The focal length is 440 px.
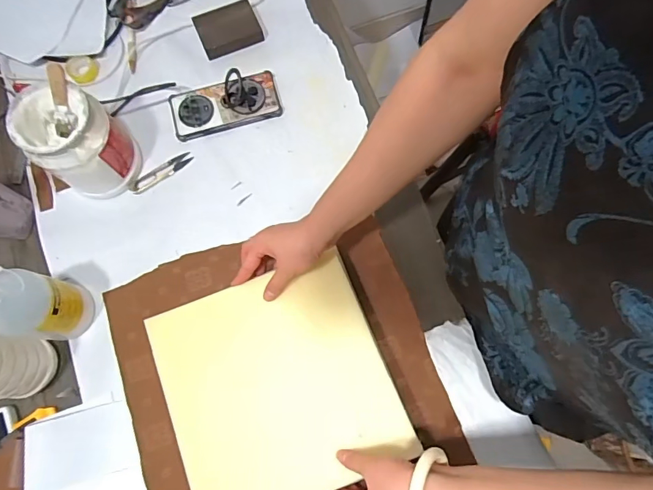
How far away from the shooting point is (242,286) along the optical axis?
1.952 ft

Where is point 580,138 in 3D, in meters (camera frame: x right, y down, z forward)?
(0.117, -0.049, 0.204)

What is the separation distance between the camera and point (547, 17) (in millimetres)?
229

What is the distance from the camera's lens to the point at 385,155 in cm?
44.9

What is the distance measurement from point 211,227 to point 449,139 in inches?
15.36

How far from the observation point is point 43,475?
0.56m

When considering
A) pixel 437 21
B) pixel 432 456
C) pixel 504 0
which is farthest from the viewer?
pixel 437 21

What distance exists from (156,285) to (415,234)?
39.2 centimetres

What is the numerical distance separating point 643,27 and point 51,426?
2.332 feet

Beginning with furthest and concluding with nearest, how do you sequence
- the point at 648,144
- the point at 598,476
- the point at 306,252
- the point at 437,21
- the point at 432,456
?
the point at 437,21
the point at 306,252
the point at 432,456
the point at 598,476
the point at 648,144

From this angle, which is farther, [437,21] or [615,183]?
[437,21]

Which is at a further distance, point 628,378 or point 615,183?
point 628,378

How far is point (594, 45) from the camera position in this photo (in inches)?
7.41

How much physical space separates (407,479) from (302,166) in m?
0.46

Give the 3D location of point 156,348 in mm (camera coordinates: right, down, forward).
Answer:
(-222, 134, 575)

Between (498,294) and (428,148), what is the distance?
0.505 ft

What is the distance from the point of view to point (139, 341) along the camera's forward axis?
25.04 inches

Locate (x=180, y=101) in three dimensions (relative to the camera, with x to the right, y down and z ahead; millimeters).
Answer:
(-242, -238, 732)

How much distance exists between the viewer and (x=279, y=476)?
1.728ft

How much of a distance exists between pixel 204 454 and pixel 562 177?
493 mm

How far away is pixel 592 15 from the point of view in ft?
0.61

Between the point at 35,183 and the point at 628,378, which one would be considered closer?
the point at 628,378

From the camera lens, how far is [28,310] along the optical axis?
20.62 inches
